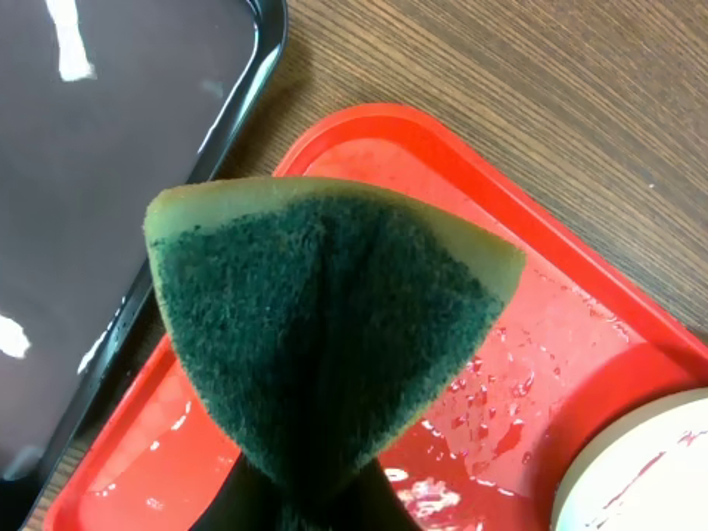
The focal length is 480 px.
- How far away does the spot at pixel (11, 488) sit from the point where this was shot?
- Its depth is about 22.2 cm.
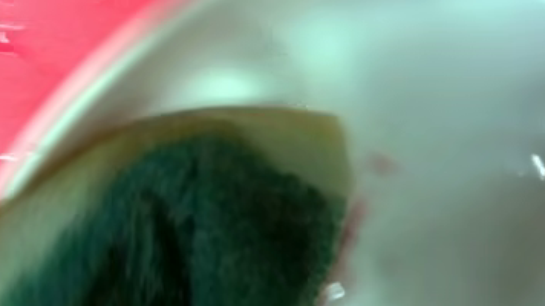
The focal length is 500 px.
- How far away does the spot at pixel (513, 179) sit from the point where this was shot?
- Its depth is about 9.0 cm.
